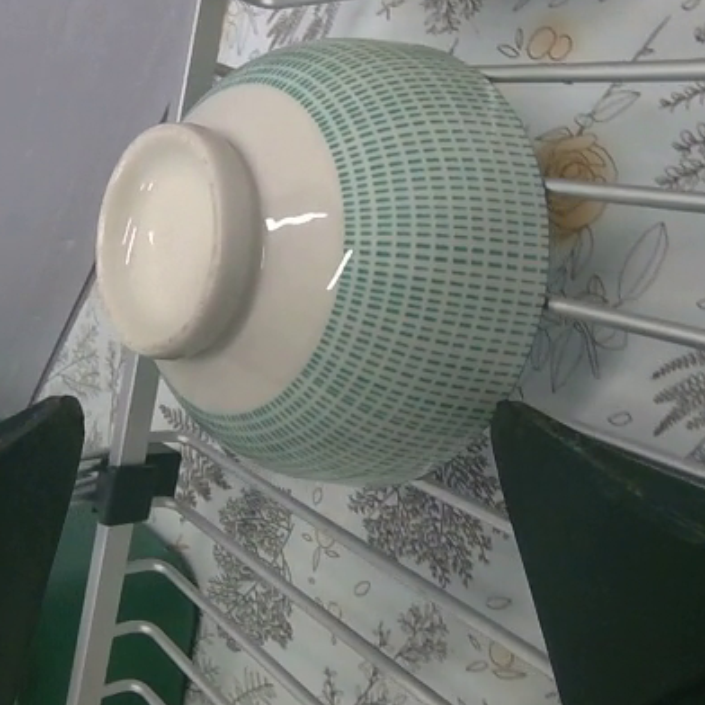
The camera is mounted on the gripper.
Distance, please: fingertips to the dish rack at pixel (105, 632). In metres, please. -> Right now, the dish rack is 0.129 metres from the gripper tips.
